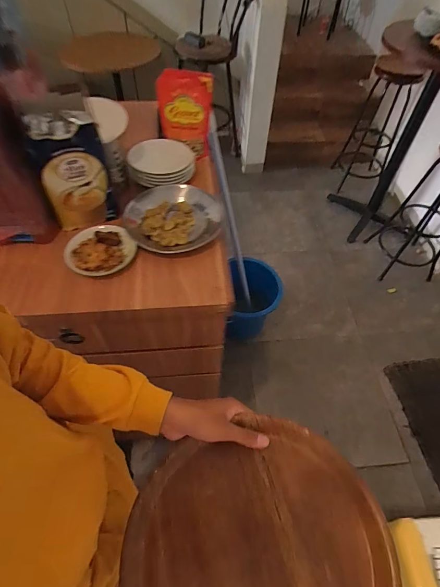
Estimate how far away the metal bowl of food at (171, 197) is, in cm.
74.3
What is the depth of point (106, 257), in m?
0.66
